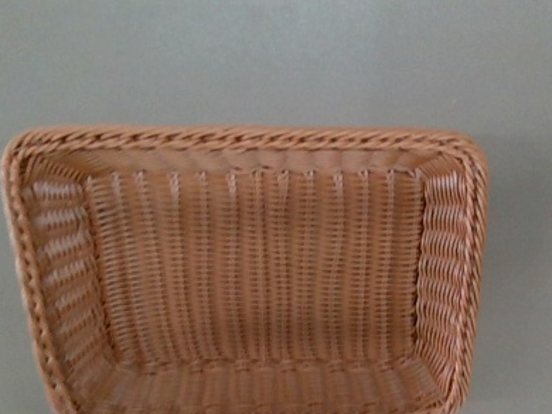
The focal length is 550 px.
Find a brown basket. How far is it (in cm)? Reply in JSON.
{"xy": [222, 277], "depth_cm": 47.0}
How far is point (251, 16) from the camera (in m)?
0.40
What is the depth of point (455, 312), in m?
0.45
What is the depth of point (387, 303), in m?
0.49
